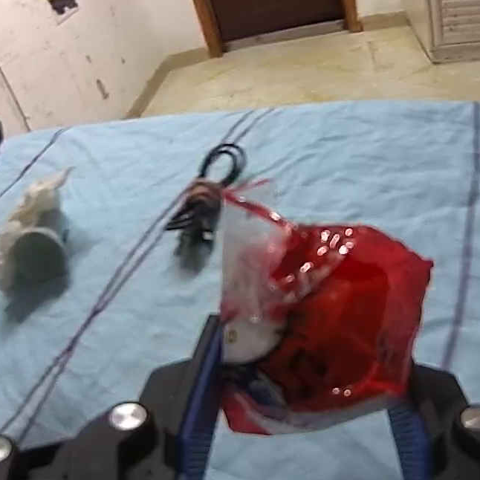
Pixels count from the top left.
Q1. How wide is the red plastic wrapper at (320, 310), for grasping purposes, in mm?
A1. The red plastic wrapper at (320, 310): about 42 millimeters.

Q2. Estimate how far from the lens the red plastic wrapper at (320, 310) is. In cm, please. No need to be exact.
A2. Close to 9 centimeters.

